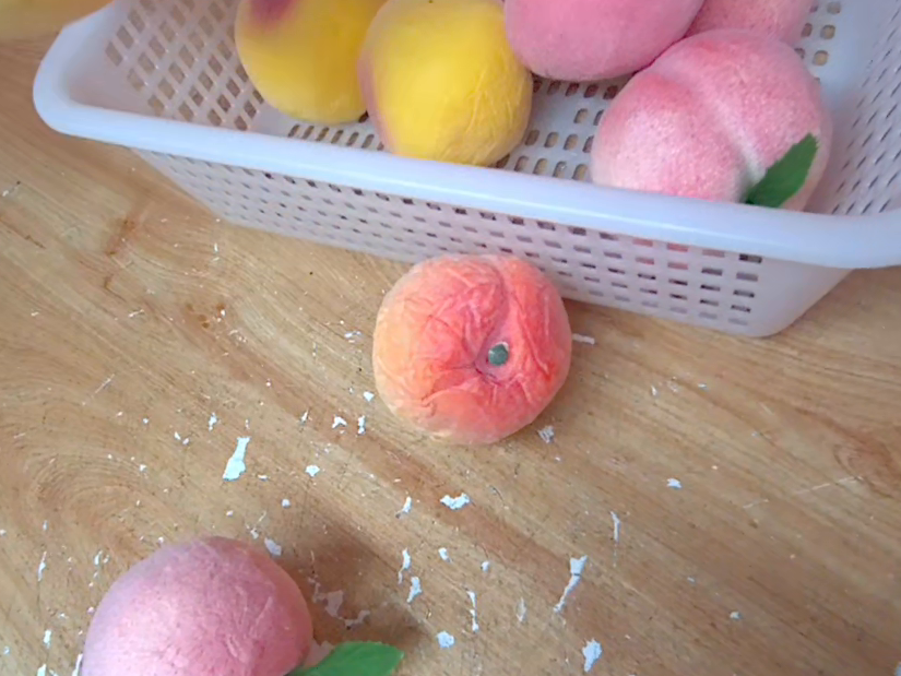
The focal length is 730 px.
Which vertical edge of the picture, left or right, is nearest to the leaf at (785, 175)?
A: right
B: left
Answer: A: right
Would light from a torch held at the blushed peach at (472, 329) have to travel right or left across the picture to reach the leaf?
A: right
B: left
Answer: A: right
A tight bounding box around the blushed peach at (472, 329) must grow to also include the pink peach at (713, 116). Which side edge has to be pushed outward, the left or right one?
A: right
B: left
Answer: A: right
